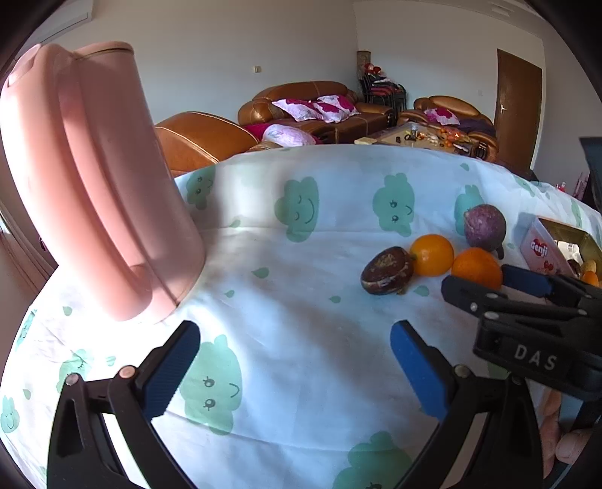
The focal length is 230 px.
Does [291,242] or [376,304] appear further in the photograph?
[291,242]

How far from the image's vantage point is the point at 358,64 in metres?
2.970

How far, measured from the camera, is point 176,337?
0.279ft

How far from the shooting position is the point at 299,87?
88.00 inches

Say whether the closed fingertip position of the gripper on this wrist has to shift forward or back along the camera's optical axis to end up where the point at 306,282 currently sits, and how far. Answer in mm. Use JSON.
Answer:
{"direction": "forward", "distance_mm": 47}

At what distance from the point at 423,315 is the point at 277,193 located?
171 mm

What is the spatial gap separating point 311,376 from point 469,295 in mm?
105

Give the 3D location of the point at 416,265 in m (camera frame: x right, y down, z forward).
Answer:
(0.093, 0.006, 0.158)

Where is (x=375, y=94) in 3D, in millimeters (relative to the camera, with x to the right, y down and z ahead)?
(1348, -2710, 2937)

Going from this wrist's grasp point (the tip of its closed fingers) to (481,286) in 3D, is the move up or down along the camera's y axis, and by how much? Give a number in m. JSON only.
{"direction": "up", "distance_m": 0.018}

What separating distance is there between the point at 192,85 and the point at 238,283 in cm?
235.3

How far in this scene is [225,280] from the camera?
0.610ft

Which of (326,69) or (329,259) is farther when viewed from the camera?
(326,69)

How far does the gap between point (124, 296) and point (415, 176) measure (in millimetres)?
252

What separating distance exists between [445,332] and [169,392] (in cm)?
16.7

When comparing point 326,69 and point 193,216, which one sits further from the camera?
point 326,69

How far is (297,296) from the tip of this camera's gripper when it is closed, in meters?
0.038

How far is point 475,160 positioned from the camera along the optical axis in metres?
0.197

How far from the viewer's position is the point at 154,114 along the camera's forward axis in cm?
146.8

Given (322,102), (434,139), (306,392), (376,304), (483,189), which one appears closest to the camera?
(306,392)

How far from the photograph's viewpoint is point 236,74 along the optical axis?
1827 millimetres

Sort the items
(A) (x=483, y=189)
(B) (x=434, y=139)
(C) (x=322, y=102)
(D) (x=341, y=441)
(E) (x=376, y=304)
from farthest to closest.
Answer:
(C) (x=322, y=102) > (B) (x=434, y=139) > (A) (x=483, y=189) > (E) (x=376, y=304) > (D) (x=341, y=441)

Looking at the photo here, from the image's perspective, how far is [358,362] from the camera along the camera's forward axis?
126mm

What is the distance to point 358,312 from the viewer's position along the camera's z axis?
154 millimetres

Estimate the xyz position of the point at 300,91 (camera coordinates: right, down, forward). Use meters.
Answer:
(0.081, -1.988, 2.237)

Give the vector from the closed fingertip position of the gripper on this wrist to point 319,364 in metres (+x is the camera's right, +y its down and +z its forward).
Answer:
(0.016, 0.030, -0.003)

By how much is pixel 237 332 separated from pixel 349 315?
0.078 m
